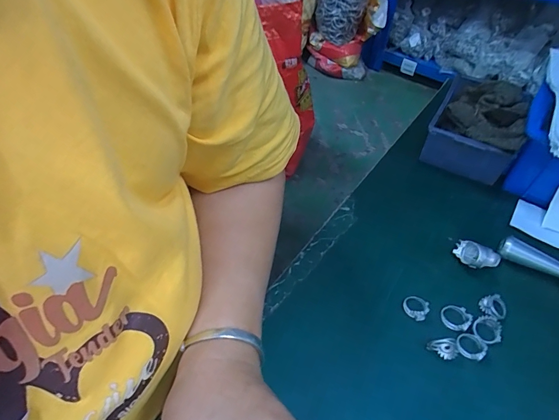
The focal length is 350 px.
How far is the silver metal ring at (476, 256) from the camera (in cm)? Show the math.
Edge pixels: (454, 247), (497, 265)
True span ≈ 4.5 cm
Apparent span = √((497 - 454)² + (265 - 247)²) = 47 px
Distance = focal length · true span / apparent span = 350 · 4.5 / 47 = 33.5 cm
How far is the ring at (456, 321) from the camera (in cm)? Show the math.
Edge pixels: (440, 317), (473, 317)
True span ≈ 2.8 cm
Apparent span = 473 - 440 = 33 px
Distance = focal length · true span / apparent span = 350 · 2.8 / 33 = 29.7 cm
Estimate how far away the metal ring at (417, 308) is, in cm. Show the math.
Edge pixels: (402, 301), (427, 314)
True span ≈ 2.5 cm
Apparent span = √((427 - 402)² + (314 - 301)²) = 28 px
Distance = focal length · true span / apparent span = 350 · 2.5 / 28 = 31.2 cm
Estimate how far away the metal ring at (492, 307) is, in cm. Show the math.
Edge pixels: (478, 307), (506, 307)
True span ≈ 2.4 cm
Apparent span = 506 - 478 = 28 px
Distance = focal length · true span / apparent span = 350 · 2.4 / 28 = 30.0 cm
